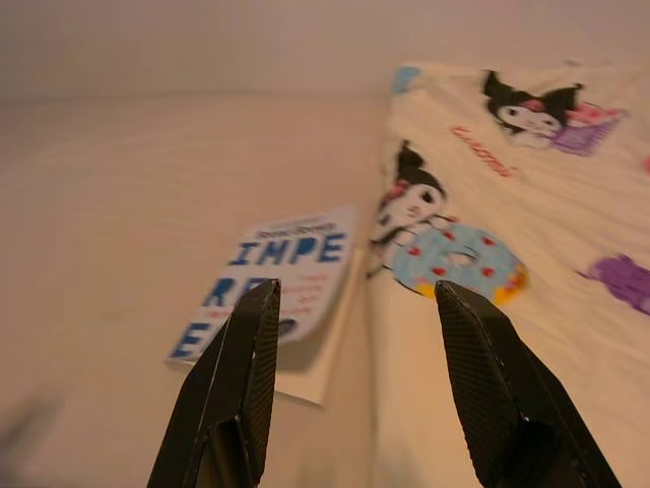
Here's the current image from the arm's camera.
Report the point-to-point distance between pixel (235, 71) and the book at (305, 275). 69.3 cm
Report the point-to-point distance between pixel (561, 337) and pixel (526, 280). 7.1 cm
Report the point-to-point distance between pixel (255, 331) and pixel (364, 243). 40.5 cm
Report the point-to-point distance between pixel (588, 438) and pixel (572, 176). 61.6 cm
What distance is the book at (305, 275) from the camera at? 38.9 cm
Pixel (572, 176) is further than pixel (526, 280) by how much? 17.4 cm
distance camera pixel (561, 337) 35.2 cm
Tell me the distance from the viewpoint to pixel (255, 331). 8.3 cm
